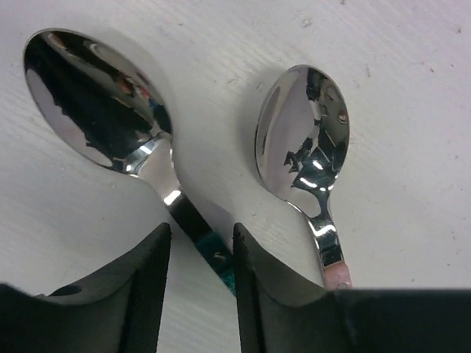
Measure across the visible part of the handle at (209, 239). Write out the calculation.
Actual size ≈ 1.2 cm
Edges: (198, 249), (217, 234)
Apparent size = √((217 - 198)² + (249 - 234)²) = 24 px
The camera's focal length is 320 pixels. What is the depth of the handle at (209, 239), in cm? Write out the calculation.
Distance = focal length × actual size / apparent size = 320 × 1.2 / 24 = 16.0 cm
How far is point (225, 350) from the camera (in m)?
0.178
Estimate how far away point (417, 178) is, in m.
0.153
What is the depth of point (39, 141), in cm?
13.4
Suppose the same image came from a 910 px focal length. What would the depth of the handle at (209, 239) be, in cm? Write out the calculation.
Distance = focal length × actual size / apparent size = 910 × 1.2 / 24 = 45.5 cm
